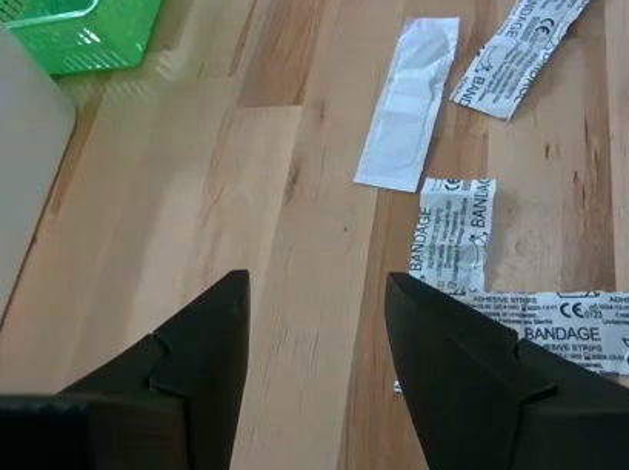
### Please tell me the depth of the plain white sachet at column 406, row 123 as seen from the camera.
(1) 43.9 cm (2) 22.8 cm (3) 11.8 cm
2

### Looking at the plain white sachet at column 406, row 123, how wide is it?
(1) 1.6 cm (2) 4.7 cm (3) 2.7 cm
3

